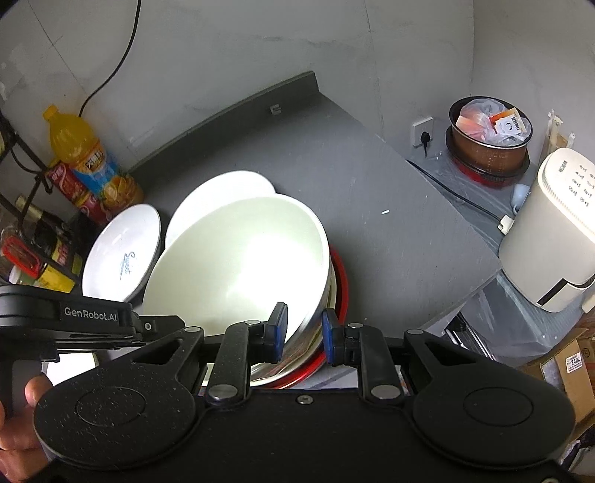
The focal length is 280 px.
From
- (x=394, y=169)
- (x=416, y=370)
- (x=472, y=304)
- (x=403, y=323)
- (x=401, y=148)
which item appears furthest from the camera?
(x=401, y=148)

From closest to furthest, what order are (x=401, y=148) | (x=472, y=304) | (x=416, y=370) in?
(x=416, y=370), (x=472, y=304), (x=401, y=148)

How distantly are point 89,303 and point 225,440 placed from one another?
0.401ft

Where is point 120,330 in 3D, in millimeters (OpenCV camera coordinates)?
(-103, 47, 125)

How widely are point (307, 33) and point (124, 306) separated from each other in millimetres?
552

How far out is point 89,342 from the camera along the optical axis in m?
0.111

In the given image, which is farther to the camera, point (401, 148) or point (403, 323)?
point (401, 148)

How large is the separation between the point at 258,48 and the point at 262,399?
1.814 feet

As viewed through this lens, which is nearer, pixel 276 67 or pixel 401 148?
pixel 276 67

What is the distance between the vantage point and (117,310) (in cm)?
12.7

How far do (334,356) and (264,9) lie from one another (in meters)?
0.545

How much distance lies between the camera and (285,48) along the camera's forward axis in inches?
17.27

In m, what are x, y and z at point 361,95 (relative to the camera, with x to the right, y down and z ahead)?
(0.135, -0.363, 0.584)

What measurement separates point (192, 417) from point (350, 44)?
64.5 centimetres

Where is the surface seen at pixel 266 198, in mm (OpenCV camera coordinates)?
(-29, -36, 203)

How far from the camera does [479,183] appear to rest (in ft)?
1.894

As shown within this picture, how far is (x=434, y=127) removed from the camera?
73.9cm

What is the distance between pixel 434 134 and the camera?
2.489 ft

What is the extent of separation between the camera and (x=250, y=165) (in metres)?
0.441

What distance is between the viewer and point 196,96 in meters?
0.446

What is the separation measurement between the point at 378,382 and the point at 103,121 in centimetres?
58.8

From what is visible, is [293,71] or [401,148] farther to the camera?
[401,148]

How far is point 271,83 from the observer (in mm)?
487
